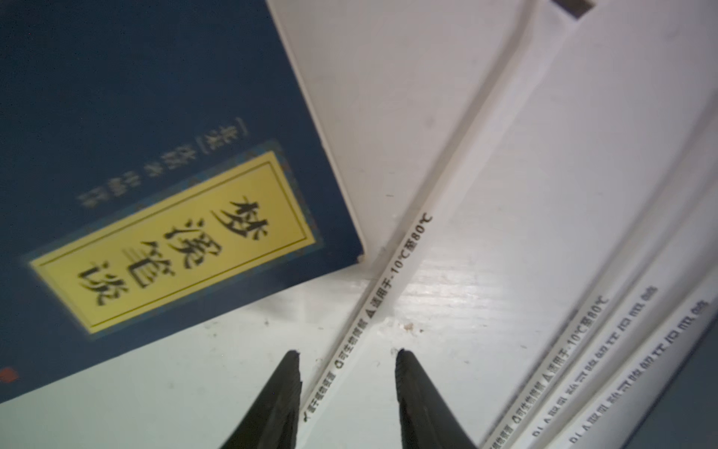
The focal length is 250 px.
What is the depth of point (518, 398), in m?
0.128
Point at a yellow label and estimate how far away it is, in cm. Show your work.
Pixel: (230, 223)
Edges: (151, 205), (191, 293)
Size in pixels = sqrt((191 - 151)^2 + (293 - 205)^2) = 97 px
True size ≈ 3.0 cm
Distance from the camera = focal length * true size / size in pixels = 250 * 3.0 / 97 = 7.7 cm
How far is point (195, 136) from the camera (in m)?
0.072
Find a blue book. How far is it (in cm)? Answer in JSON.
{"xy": [173, 203], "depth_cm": 7.8}
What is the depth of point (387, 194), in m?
0.089
